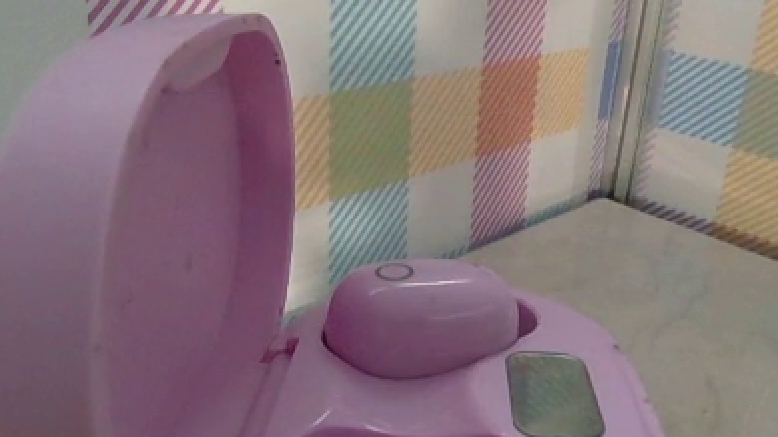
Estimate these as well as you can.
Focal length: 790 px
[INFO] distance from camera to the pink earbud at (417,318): 8.0 cm
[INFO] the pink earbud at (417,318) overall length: 2.1 cm
